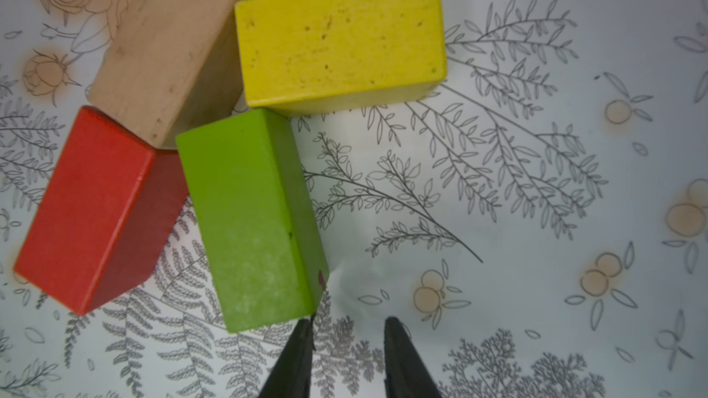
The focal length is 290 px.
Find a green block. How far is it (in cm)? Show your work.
Location: (250, 213)
Endpoints: (229, 118), (283, 321)
Apparent size = √((283 - 229)² + (321 - 118)²) = 210 px
Physical size ≈ 6.1 cm
Depth = focal length · physical size / apparent size = 290 · 6.1 / 210 = 8.4 cm
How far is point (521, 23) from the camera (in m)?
0.106
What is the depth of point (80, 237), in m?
0.094
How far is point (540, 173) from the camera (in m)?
0.107
